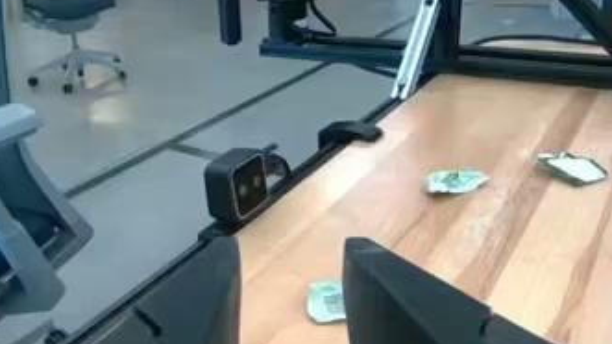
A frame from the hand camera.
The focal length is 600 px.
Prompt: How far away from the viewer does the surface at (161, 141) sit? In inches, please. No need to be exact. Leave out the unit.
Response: 114

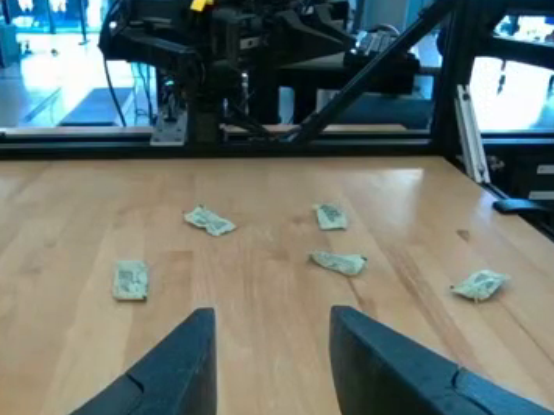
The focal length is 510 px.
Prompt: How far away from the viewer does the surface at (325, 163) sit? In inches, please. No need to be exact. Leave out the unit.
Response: 29

